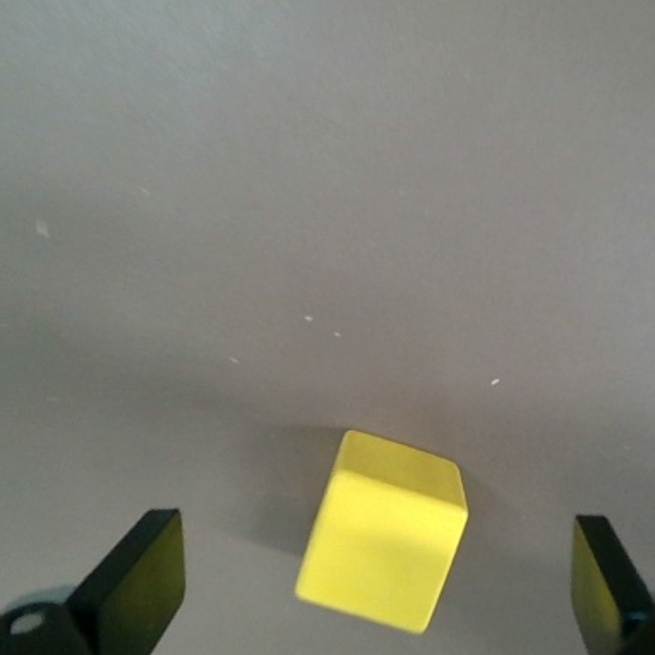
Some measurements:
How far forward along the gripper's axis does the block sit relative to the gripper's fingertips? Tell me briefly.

Around 0.060 m forward.

